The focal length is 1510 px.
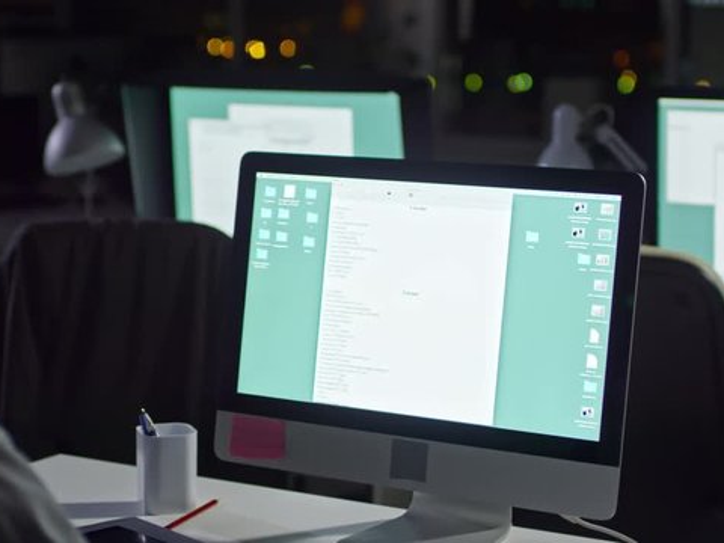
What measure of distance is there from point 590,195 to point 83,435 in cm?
116

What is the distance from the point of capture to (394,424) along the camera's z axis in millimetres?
1840

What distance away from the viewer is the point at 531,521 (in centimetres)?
239

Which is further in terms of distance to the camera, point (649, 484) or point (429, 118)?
point (429, 118)

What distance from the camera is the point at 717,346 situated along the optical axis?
2.29 m

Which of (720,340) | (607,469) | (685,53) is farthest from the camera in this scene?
(685,53)

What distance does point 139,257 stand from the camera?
8.42 feet

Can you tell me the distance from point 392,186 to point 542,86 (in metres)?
4.57

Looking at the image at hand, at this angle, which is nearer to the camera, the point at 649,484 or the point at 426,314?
the point at 426,314

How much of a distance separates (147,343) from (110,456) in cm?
20

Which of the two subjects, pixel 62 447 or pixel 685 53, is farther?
pixel 685 53

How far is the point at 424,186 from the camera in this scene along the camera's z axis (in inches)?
72.4

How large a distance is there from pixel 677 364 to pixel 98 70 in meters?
2.98

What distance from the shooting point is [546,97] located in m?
6.13

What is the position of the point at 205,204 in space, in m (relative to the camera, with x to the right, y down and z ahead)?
(-0.34, -0.15, 3.33)

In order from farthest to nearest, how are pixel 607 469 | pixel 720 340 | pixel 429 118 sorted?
1. pixel 429 118
2. pixel 720 340
3. pixel 607 469

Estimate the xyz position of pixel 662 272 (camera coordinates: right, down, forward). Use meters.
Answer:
(0.45, 0.00, 2.24)

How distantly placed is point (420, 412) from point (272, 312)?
24 centimetres

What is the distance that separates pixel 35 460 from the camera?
243cm

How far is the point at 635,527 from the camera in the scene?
7.87ft

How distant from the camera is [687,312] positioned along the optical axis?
7.44 ft

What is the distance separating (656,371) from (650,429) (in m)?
0.09

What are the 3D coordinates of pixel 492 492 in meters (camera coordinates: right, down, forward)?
(0.16, 0.26, 1.79)
